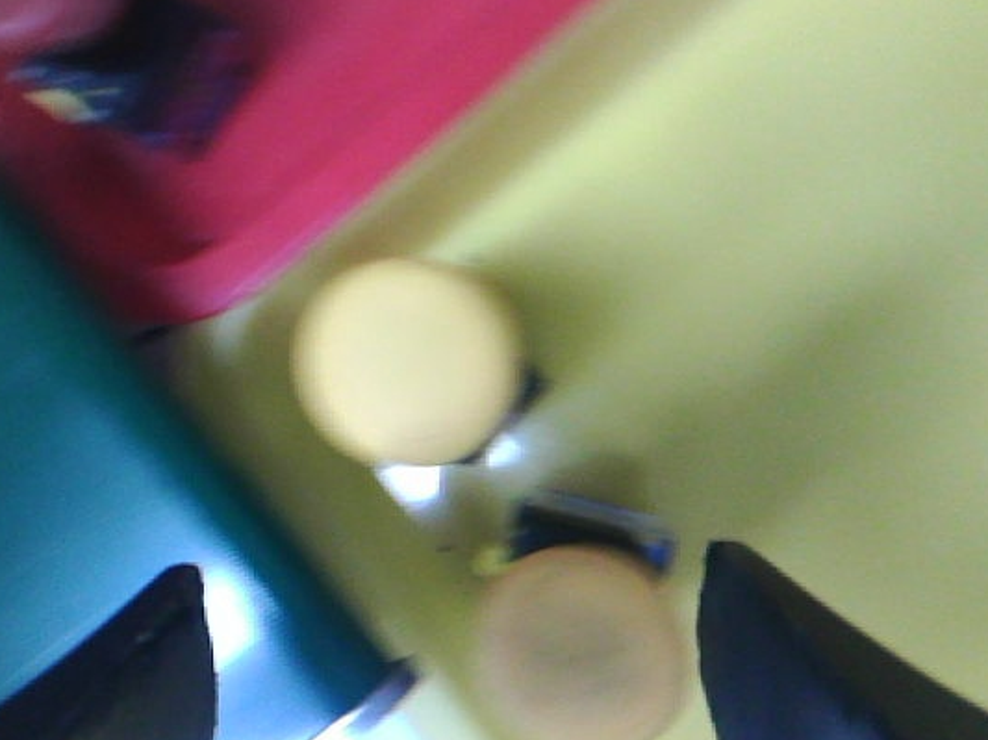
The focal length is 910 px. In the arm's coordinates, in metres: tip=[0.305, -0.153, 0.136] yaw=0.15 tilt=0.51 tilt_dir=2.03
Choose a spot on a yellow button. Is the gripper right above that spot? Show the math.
Yellow button: pixel (406, 344)
Where the gripper would land: (506, 584)
Gap right in the image: about -0.016 m
Gap up in the image: about 0.044 m
Image right, in the arm's axes = (cos(yaw), sin(yaw)) = (cos(0.15), sin(0.15)) = (0.989, 0.149)
Image up, in the arm's axes = (-sin(yaw), cos(yaw)) = (-0.149, 0.989)
Move = gap right * image right + gap up * image up = -0.016 * (0.989, 0.149) + 0.044 * (-0.149, 0.989) = (-0.022, 0.041) m
New position = tip + move = (0.305, -0.153) + (-0.022, 0.041) = (0.283, -0.112) m
Length of the move = sqrt((-0.022)^2 + 0.041^2) = 0.047 m
Lined up (within 0.02 m)? 0.047 >= 0.02, so no
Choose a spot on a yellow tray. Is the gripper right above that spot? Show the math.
Yellow tray: pixel (753, 203)
Where the gripper would land: (506, 584)
Gap right in the image: about 0.059 m
Gap up in the image: about 0.087 m
Image right, in the arm's axes = (cos(yaw), sin(yaw)) = (cos(0.15), sin(0.15)) = (0.989, 0.149)
Image up, in the arm's axes = (-sin(yaw), cos(yaw)) = (-0.149, 0.989)
Move = gap right * image right + gap up * image up = 0.059 * (0.989, 0.149) + 0.087 * (-0.149, 0.989) = (0.045, 0.095) m
New position = tip + move = (0.305, -0.153) + (0.045, 0.095) = (0.350, -0.058) m
Length of the move = sqrt(0.045^2 + 0.095^2) = 0.105 m
Lined up (within 0.02 m)? 0.105 >= 0.02, so no
